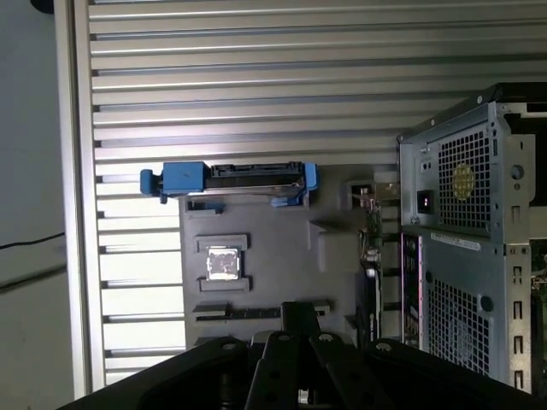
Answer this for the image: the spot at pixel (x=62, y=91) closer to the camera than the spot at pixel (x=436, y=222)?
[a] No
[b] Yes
a
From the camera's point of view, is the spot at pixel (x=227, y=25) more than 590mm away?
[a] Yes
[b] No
b
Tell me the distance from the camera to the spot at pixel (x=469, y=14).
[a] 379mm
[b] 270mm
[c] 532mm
a
